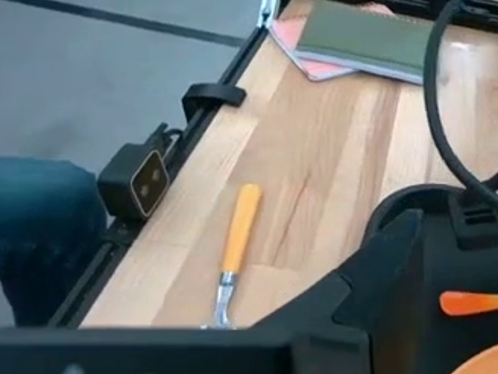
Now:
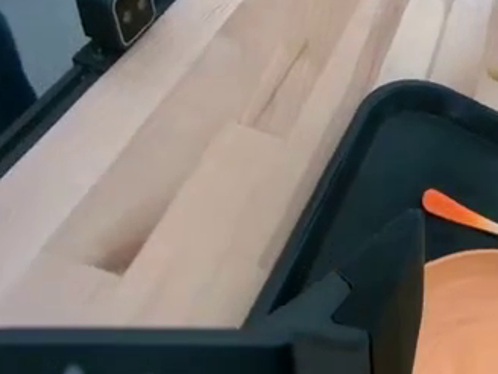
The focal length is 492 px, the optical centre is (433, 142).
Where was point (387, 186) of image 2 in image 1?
hidden
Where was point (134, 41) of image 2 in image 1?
[153, 210]
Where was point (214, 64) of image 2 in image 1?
[228, 213]
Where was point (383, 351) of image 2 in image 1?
on the gripper
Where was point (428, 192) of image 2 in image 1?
[445, 294]
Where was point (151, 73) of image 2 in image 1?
[172, 236]
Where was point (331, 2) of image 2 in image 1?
[326, 128]
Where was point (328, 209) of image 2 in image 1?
hidden
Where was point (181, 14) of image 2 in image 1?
[192, 173]
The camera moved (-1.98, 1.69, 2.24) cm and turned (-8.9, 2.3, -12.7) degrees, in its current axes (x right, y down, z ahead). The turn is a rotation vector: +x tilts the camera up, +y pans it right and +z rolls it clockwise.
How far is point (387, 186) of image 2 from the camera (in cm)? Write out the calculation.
In image 1: hidden, so can't triangulate
Estimated depth ≈ 37.9 cm
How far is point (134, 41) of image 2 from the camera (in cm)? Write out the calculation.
In image 1: (153, 210)
Lens distortion: small
With the camera's turn undone = (153, 210) rotated by (8.9, -2.3, 12.7) degrees = (126, 68)
Shift in y = 68 - 41 = 27 px
Pixels from centre = 68 - 142 = -74 px
Depth = (focal length × move down - pixels from centre × move ahead) / shift = (492 × 1.69 - (-74) × 2.24) / 27 = (831.48 - (-165.76)) / 27 = 997.24 / 27 = 36.9 cm
